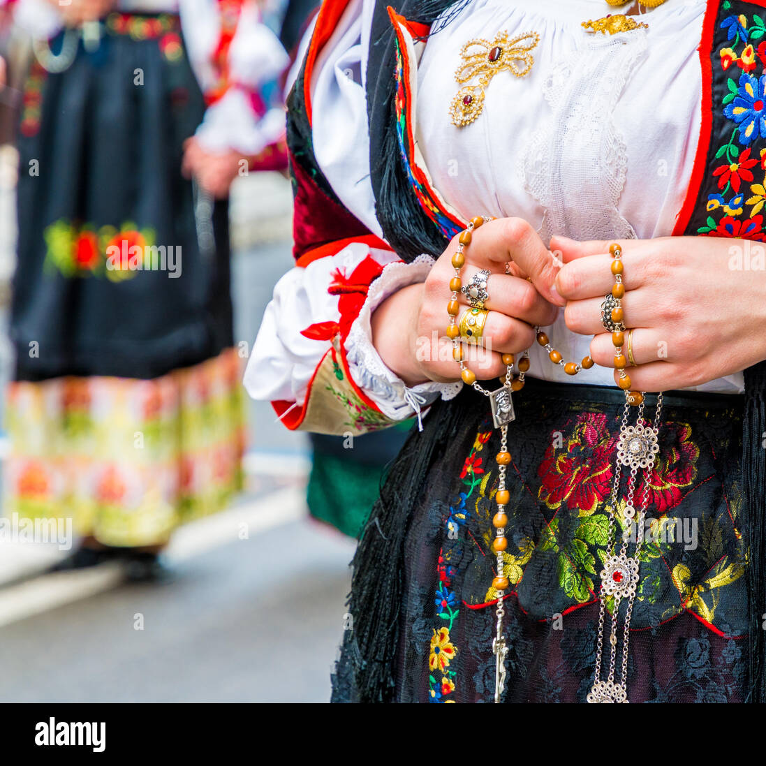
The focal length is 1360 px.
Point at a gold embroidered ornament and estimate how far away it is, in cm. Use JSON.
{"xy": [487, 69], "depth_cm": 97.3}
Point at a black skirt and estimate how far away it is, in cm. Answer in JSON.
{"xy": [109, 207], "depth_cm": 220.1}
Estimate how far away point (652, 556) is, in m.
0.959
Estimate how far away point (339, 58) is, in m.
1.100
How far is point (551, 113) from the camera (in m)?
0.948
